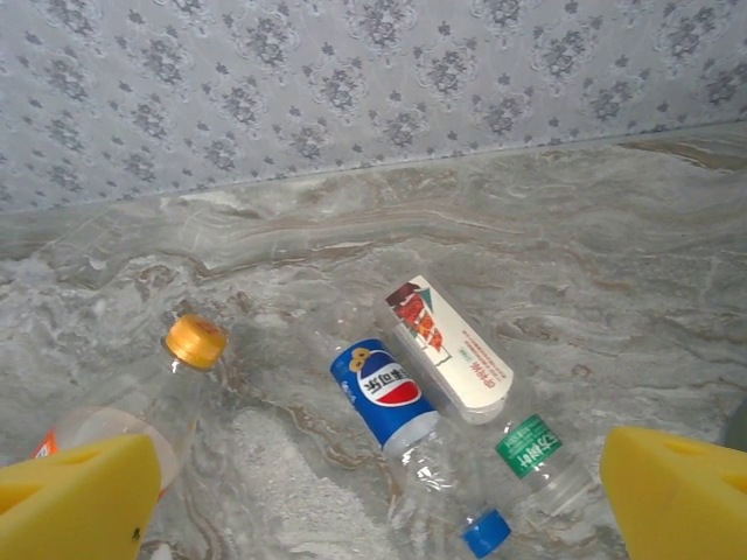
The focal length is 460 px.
Input: Along the line the hand is pointing, how far ahead of the fingertips does the white-label bottle at (449, 349) lie (mm)?
Output: Only counting the approach direction, the white-label bottle at (449, 349) is forward of the fingertip plane by 219 millimetres.
Input: What's the lateral misalignment of the green-label bottle at (535, 449) relative to the jaws (mm)?
Output: The lateral offset of the green-label bottle at (535, 449) from the gripper fingertips is 109 millimetres right.
Input: Report the depth value at the blue-label bottle at (382, 393). Give it in mm.
Output: Looking through the camera, the blue-label bottle at (382, 393) is about 339 millimetres away.
Input: how much to nudge the hand left or right for the blue-label bottle at (382, 393)
Give it in mm.
Output: In the left-right direction, the blue-label bottle at (382, 393) is displaced from the claw by 5 millimetres right.
